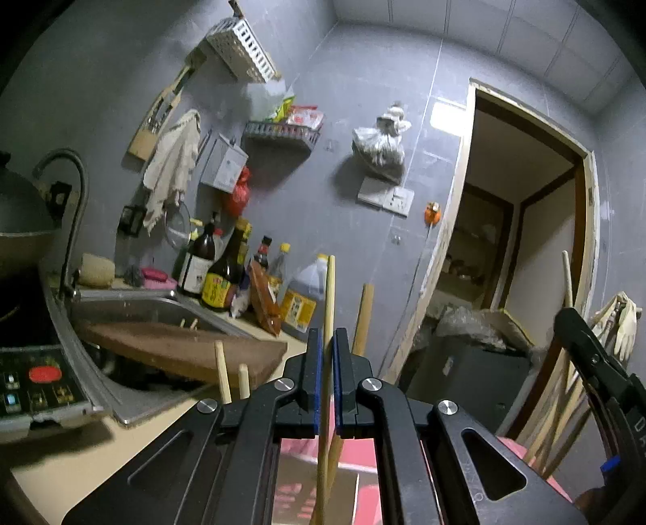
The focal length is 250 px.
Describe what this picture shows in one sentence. A black two-jawed gripper reaches into a grey-tiled kitchen with a metal sink, a wooden board across it, bottles along the wall, several wooden sticks and an open doorway on the right.
Estimate the distance that separates the steel sink at pixel (161,311) and the spot at pixel (167,171). No need to be exact. 36 cm
Which of the spot at pixel (278,205) and the doorway at pixel (525,242) is at the greater distance from the camera? the doorway at pixel (525,242)
Is the steel sink at pixel (161,311) farther from the camera than the wooden board at pixel (181,351), or is it the other way around? the steel sink
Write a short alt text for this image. Black gripper in a grey-tiled kitchen beside a sink, bottles and a doorway.
